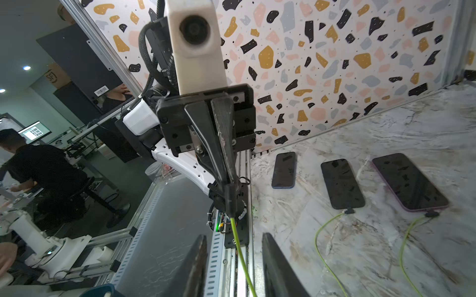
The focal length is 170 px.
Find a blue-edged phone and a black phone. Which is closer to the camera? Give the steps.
Blue-edged phone: at (285, 164), depth ≈ 58.1 cm
Black phone: at (346, 196), depth ≈ 41.5 cm
Compare the depths: 41.5 < 58.1
Closer to the camera: black phone
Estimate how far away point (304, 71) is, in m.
0.594
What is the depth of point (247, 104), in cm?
18.6
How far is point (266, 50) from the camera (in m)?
0.569
